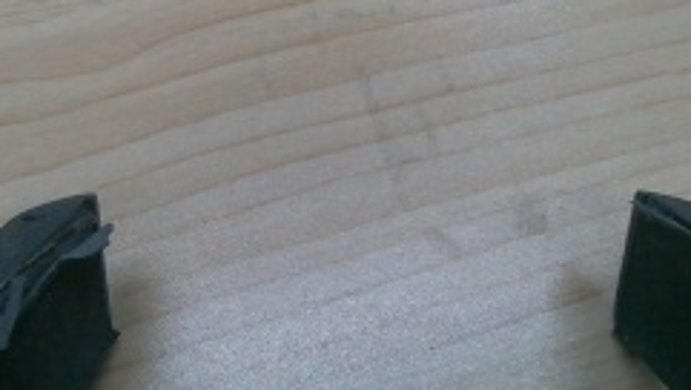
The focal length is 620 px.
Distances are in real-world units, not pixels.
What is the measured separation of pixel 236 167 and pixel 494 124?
0.166 feet

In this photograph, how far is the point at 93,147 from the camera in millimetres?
115

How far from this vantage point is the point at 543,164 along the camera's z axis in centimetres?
12.0

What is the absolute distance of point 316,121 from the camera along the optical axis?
12.1 centimetres

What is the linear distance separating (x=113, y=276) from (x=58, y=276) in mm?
32

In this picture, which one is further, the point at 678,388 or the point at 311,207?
the point at 311,207

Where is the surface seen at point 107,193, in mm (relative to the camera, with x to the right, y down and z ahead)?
(-44, 0, 111)

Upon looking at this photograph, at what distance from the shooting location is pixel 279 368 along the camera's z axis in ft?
0.33

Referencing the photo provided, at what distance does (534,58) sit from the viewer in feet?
0.43

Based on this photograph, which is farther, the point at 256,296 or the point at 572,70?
the point at 572,70

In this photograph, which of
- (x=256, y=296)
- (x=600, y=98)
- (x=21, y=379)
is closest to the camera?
(x=21, y=379)

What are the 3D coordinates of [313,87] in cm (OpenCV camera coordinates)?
(-0.7, -2.1, 12.4)

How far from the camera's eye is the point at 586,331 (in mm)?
107

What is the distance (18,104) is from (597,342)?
0.12 meters

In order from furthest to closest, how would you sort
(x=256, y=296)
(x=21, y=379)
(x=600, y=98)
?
(x=600, y=98) > (x=256, y=296) > (x=21, y=379)

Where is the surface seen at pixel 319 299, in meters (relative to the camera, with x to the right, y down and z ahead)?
(-0.005, 0.018, 0.105)

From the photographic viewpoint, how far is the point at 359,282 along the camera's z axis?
10.7cm

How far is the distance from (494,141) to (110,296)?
0.08 m

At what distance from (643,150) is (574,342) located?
41 millimetres

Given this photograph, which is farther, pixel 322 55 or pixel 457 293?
pixel 322 55

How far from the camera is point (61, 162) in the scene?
0.11m

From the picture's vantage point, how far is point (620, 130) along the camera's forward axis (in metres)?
0.12
